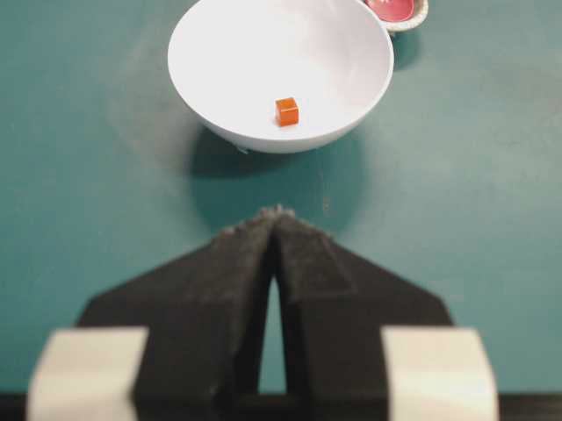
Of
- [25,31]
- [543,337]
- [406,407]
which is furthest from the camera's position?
[25,31]

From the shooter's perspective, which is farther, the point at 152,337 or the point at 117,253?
the point at 117,253

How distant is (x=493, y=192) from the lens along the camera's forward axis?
31.2 cm

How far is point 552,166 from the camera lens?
32.0 cm

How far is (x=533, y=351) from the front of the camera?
267mm

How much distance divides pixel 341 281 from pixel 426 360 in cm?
2.5

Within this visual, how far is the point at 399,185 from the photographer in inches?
12.39

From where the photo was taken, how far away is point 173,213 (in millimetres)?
306

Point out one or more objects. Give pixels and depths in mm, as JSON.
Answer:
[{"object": "bowl", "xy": [236, 52], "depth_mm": 344}, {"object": "red block", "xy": [286, 110], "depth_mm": 319}]

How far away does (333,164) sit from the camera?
32.2 centimetres

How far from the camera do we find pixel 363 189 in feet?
1.028

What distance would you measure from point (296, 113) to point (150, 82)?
0.100 m

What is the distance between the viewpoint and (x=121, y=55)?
36.6cm

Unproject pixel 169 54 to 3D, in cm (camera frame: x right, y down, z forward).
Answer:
(-5.4, -8.1, 29.6)

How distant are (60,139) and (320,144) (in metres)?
0.158

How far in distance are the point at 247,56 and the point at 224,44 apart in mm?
17

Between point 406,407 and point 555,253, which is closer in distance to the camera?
point 406,407

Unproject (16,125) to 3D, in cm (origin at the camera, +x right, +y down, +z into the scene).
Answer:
(-15.4, -4.9, 33.8)
